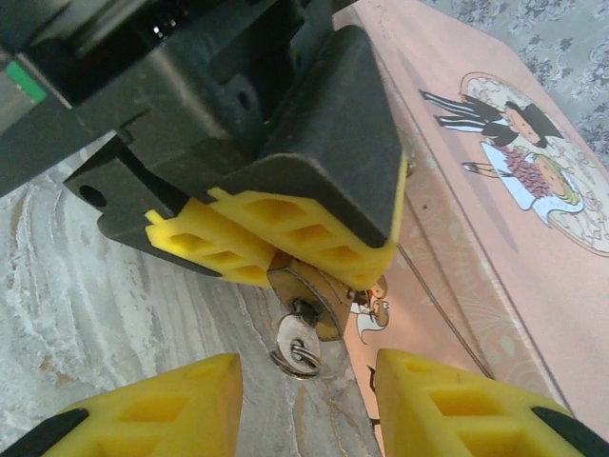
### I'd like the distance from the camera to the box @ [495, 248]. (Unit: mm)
I'd estimate 123 mm.

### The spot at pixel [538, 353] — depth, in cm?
The camera is 10.9 cm from the spot at pixel [538, 353].

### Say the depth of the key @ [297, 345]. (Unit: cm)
Looks like 10.0 cm.

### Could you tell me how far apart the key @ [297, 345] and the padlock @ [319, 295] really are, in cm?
approx 1.5 cm

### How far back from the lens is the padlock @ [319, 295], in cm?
About 9.8 cm from the camera.

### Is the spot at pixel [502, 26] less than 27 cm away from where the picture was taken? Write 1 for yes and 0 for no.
0

